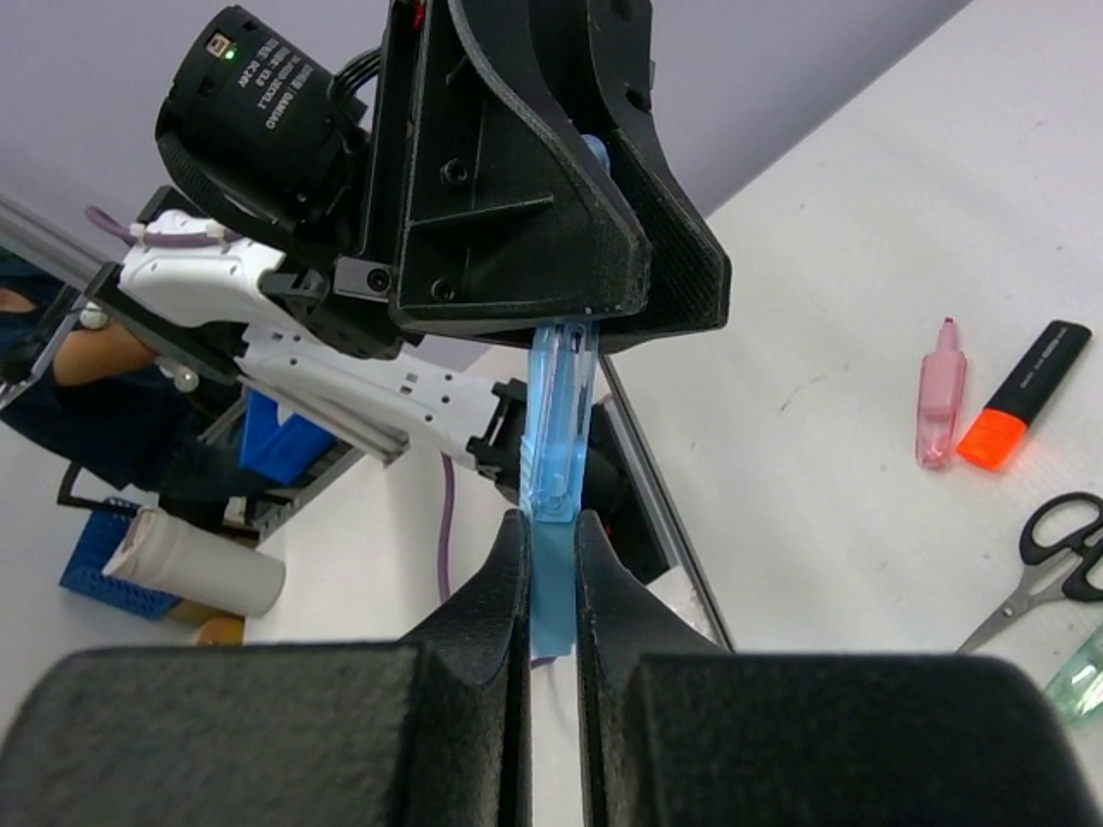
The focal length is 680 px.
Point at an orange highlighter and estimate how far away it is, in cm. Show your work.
Location: (997, 431)
Edge pixels: (975, 464), (1071, 324)
Size in pixels = √((1071 - 975)² + (464 - 324)²) = 170 px
Real size ≈ 10.4 cm
Depth = focal length × real size / size in pixels = 680 × 10.4 / 170 = 41.6 cm
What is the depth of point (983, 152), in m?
0.52
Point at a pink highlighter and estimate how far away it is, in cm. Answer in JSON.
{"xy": [943, 366], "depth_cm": 44.9}
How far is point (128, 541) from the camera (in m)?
0.78
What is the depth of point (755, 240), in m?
0.64
